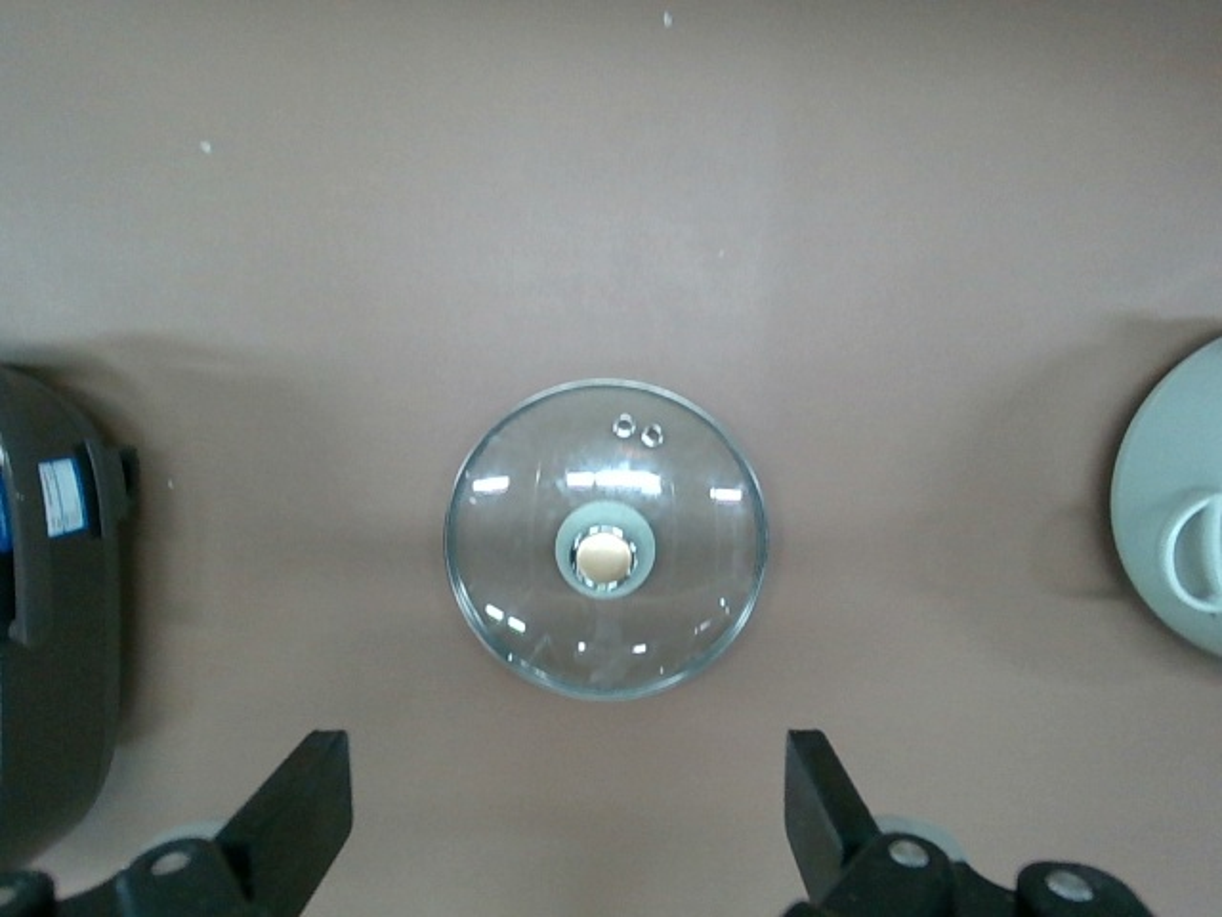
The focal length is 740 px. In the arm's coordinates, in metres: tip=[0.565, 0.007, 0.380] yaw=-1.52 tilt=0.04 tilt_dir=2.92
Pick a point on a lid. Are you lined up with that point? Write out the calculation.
Lid: at (608, 526)
Going straight down, the gripper lands at: (610, 482)
Gap right in the picture: about 0.000 m
Gap up in the picture: about -0.024 m
Picture right, in the arm's axes = (cos(yaw), sin(yaw)) = (cos(-1.52), sin(-1.52)) = (0.051, -0.999)
Picture up, in the arm's axes = (-sin(yaw), cos(yaw)) = (0.999, 0.051)
Move = gap right * picture right + gap up * picture up = 0.000 * (0.051, -0.999) + (-0.024) * (0.999, 0.051) = (-0.024, -0.001) m
Goal = tip + move = (0.565, 0.007) + (-0.024, -0.001) = (0.541, 0.006) m
Distance to move = sqrt((-0.024)^2 + (-0.001)^2) = 0.024 m
Lined up (within 0.02 m)? 0.024 >= 0.02, so no
